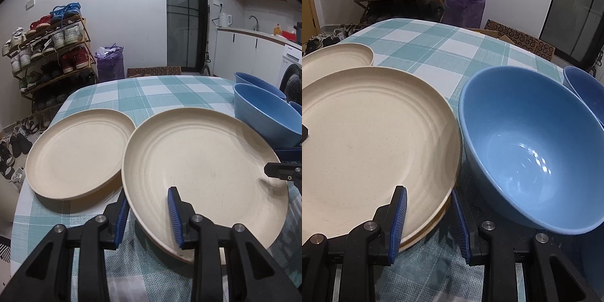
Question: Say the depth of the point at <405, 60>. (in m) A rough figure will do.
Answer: 0.30

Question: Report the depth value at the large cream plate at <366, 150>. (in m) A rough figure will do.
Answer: 0.15

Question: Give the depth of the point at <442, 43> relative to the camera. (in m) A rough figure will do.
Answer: 0.36

